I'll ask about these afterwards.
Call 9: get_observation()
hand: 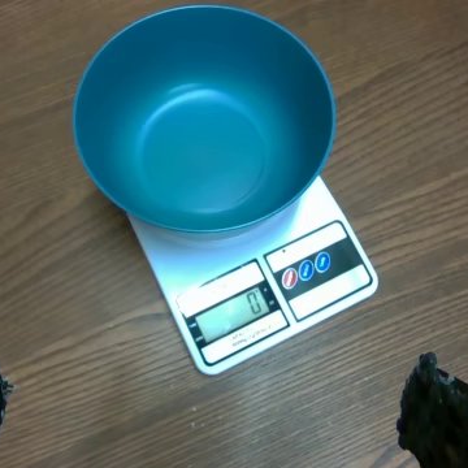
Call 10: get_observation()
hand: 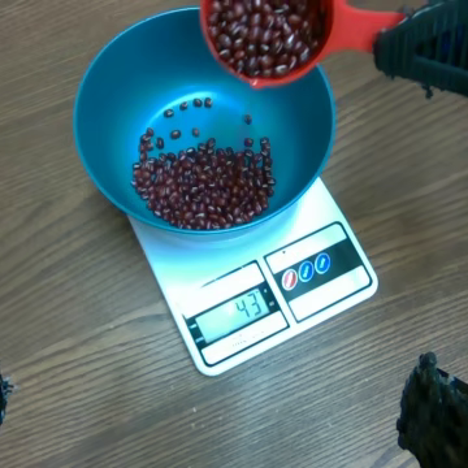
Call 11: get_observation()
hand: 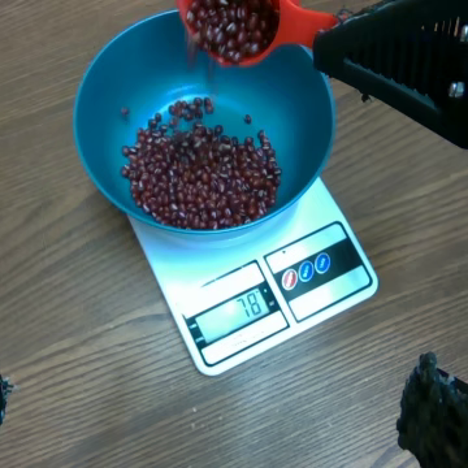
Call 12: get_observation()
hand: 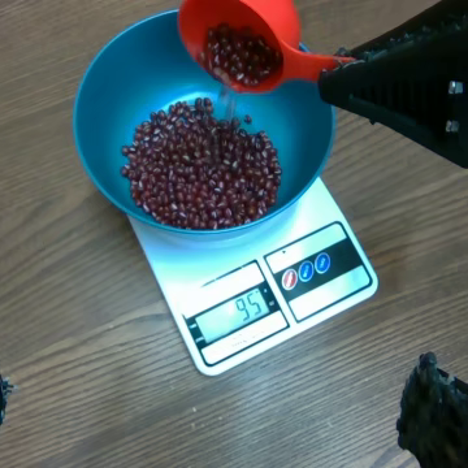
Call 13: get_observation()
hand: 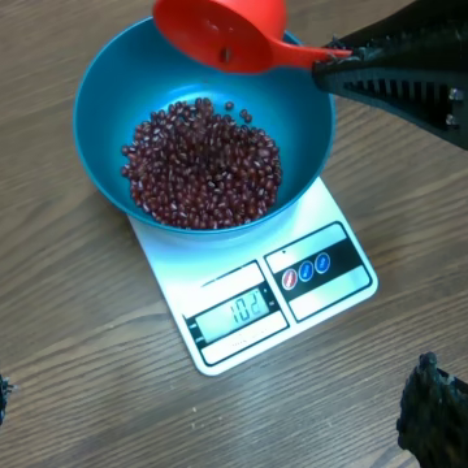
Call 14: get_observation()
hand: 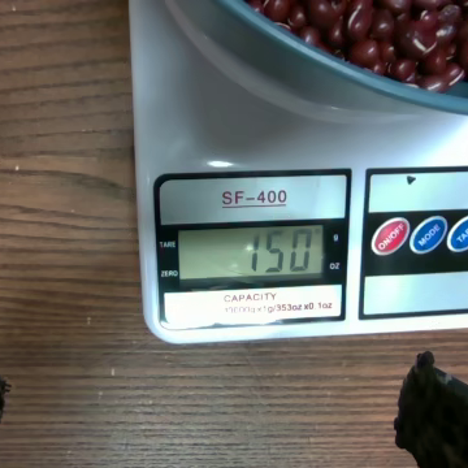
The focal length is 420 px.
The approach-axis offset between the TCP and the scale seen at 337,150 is 7.4 centimeters.
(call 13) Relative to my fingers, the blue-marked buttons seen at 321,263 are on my right.
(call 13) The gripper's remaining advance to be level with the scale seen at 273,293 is 19.5 centimeters.
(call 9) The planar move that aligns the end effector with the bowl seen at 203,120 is 0.5 centimeters to the left and 0.6 centimeters up.
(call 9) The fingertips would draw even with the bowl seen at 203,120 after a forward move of 27.3 centimeters.
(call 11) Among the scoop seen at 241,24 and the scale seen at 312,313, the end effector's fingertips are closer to the scoop.
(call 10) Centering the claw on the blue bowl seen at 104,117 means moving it 7.5 centimeters to the left and 1.5 centimeters up.
